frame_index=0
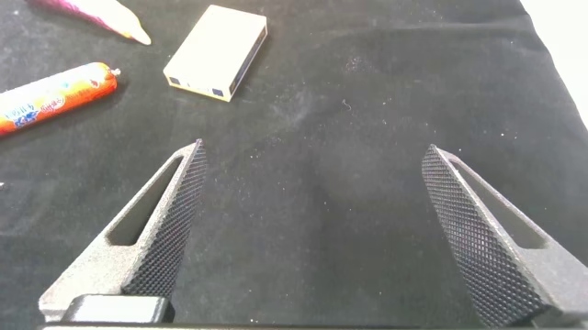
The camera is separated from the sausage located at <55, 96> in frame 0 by 24.7 cm.
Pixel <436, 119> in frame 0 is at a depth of 24.6 cm.
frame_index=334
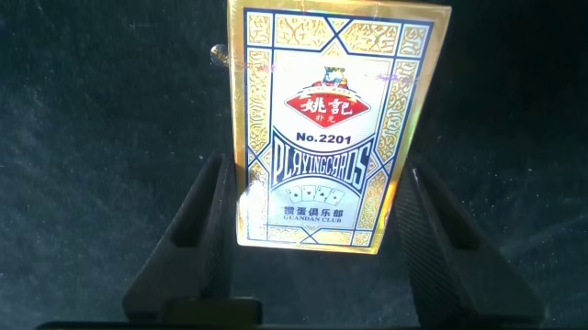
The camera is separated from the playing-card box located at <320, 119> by 10.0 cm.
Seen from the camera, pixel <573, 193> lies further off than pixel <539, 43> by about 2.5 cm.
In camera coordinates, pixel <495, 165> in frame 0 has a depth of 22.6 cm.
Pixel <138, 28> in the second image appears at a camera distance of 9.0 cm.
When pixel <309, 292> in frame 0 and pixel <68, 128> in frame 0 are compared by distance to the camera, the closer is pixel <309, 292> in frame 0.
